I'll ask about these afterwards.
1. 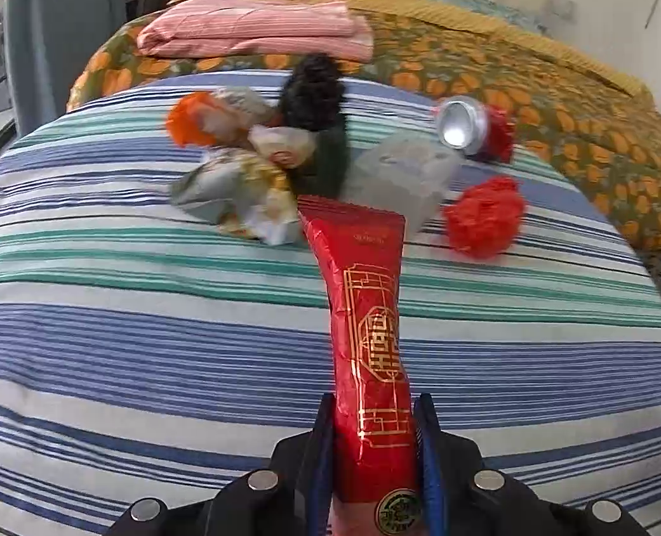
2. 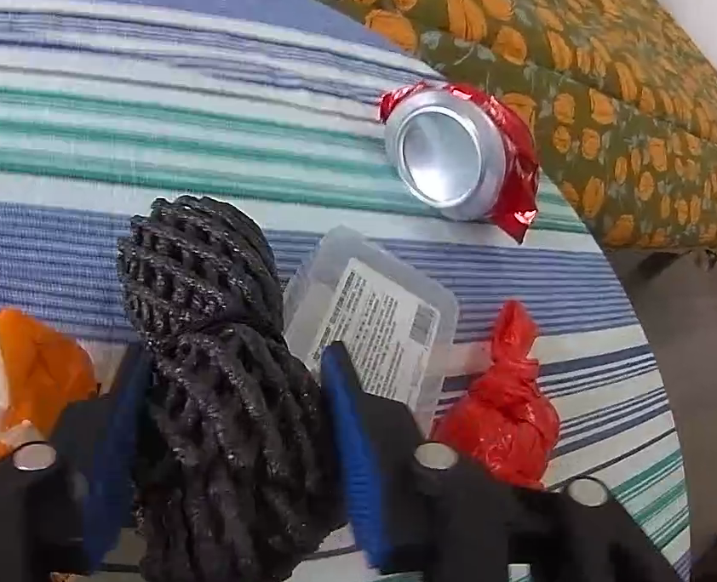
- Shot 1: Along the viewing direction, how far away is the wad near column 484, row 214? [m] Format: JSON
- {"answer_m": 0.235}
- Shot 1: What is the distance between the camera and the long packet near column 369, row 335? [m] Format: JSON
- {"answer_m": 0.106}
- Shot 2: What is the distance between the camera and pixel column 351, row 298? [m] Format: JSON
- {"answer_m": 0.174}
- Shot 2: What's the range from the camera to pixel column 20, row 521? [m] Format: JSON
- {"answer_m": 0.057}
